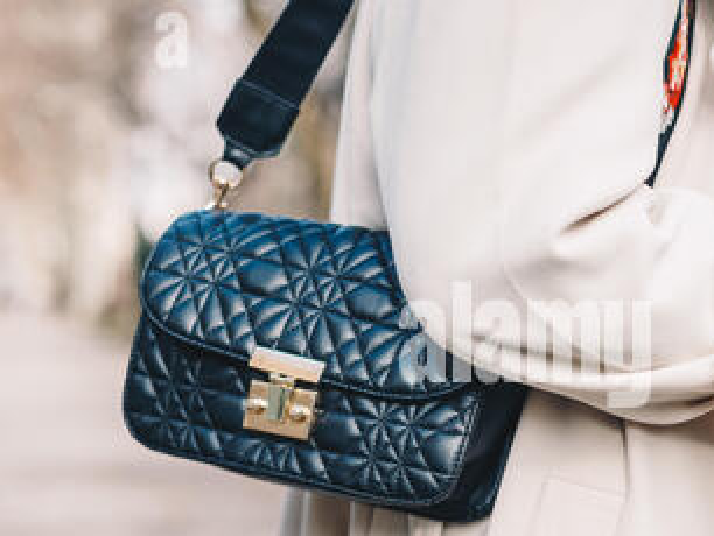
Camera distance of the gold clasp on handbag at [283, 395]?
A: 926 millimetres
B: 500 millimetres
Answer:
A: 926 millimetres
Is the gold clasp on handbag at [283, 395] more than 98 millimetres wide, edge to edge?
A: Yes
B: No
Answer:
B: No
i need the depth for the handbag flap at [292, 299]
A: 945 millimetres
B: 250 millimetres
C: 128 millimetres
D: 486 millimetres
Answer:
A: 945 millimetres
